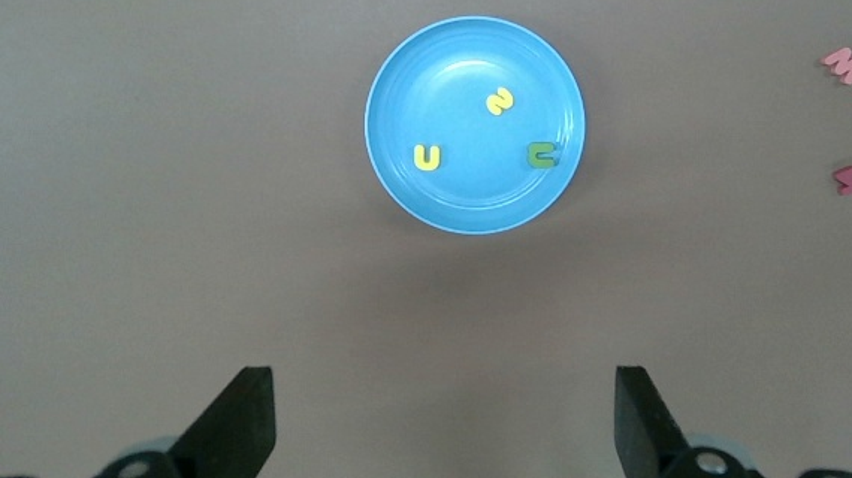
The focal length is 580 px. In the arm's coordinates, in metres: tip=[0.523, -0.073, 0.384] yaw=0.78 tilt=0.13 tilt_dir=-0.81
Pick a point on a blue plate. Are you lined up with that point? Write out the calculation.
Blue plate: at (474, 124)
Spot straight below the gripper: (472, 139)
Gap right in the picture ≈ 0.003 m
Gap up in the picture ≈ 0.014 m
Picture right, in the arm's axes = (cos(yaw), sin(yaw)) = (cos(0.78), sin(0.78)) = (0.711, 0.703)
Picture up, in the arm's axes = (-sin(yaw), cos(yaw)) = (-0.703, 0.711)
Move = gap right × picture right + gap up × picture up = 0.003 × (0.711, 0.703) + 0.014 × (-0.703, 0.711) = (-0.008, 0.012) m
Target = tip + move = (0.523, -0.073) + (-0.008, 0.012) = (0.515, -0.061) m
Length of the move = √((-0.008)² + 0.012²) = 0.014 m
Lined up (within 0.02 m)? 0.014 < 0.02, so yes
